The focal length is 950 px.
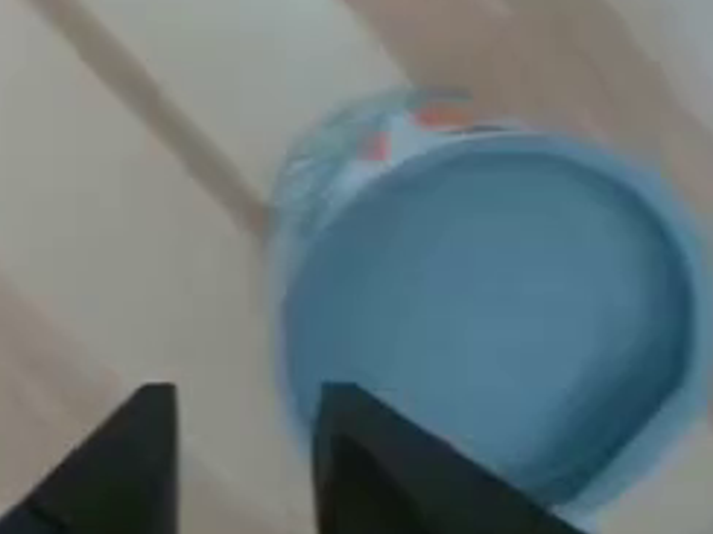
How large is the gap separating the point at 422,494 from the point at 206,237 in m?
0.120

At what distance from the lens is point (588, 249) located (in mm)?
142

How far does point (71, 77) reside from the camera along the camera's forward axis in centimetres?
17.9

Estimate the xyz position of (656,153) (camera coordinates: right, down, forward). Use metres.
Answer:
(0.055, -0.022, 0.196)

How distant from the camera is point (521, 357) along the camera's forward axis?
14.4 cm

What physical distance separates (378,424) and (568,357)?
57 millimetres

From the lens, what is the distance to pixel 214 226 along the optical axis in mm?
190

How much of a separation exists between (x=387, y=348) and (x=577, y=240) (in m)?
0.030

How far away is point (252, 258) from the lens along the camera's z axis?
19.3 cm

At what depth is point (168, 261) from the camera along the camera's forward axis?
19.1 centimetres

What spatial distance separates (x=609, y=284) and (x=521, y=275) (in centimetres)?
1.2

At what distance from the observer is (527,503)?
7.8 cm

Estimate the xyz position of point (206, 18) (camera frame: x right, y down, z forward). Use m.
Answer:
(-0.029, -0.047, 0.179)

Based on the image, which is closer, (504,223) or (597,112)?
(504,223)

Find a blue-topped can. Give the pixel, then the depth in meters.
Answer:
(506, 328), 0.143 meters

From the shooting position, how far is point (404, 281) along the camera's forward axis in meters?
0.140

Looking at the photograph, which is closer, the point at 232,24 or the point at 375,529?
the point at 375,529

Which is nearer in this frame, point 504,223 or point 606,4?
point 504,223
